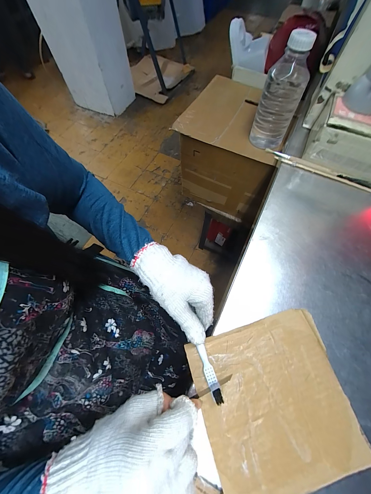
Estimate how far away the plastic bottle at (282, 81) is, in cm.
46.9
